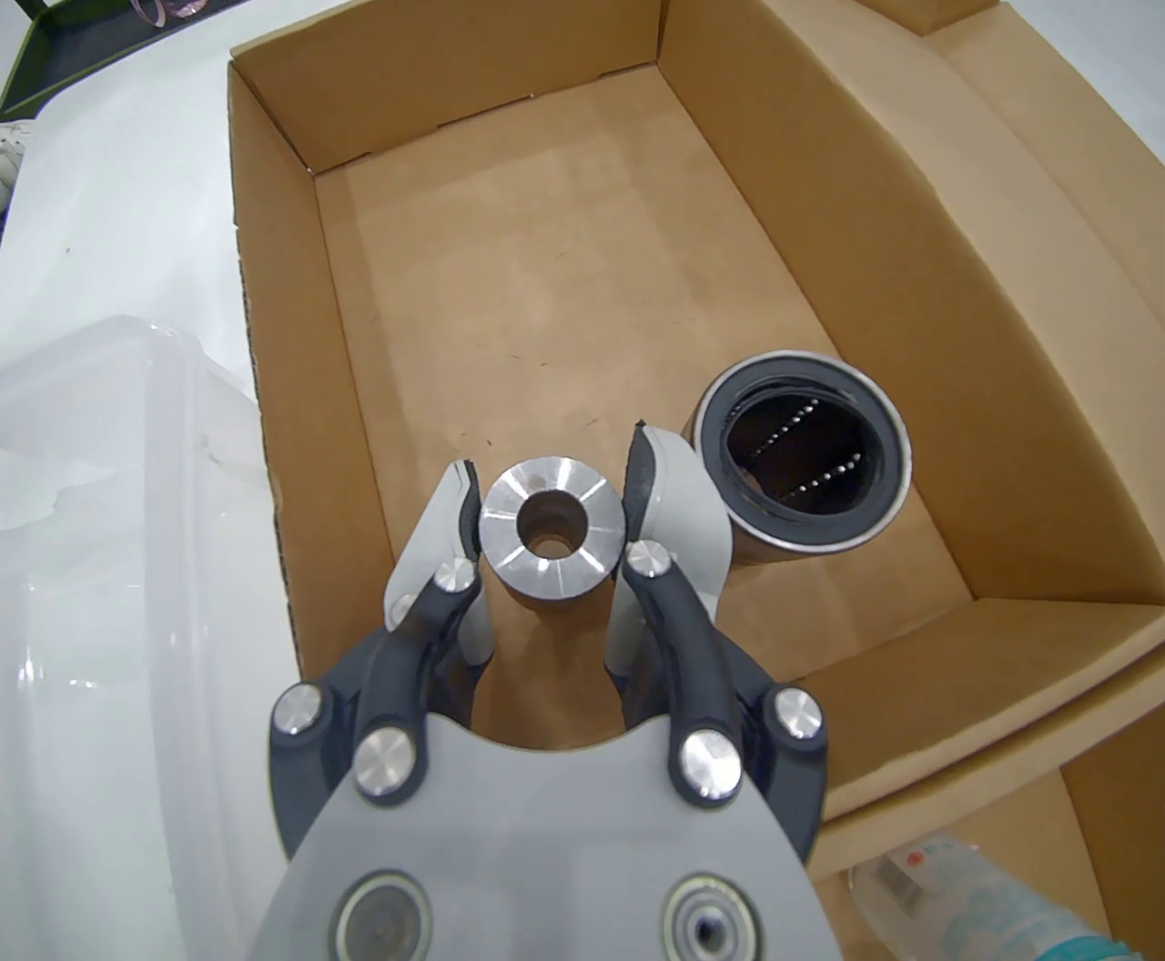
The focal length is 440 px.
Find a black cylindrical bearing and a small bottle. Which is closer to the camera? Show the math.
Black cylindrical bearing: at (803, 445), depth ~ 12.3 cm
Small bottle: at (932, 899), depth ~ 9.9 cm
Comparison: 9.9 < 12.3
Closer to the camera: small bottle
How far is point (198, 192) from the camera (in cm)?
24.4
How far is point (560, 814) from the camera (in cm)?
5.3
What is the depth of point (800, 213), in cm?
17.5
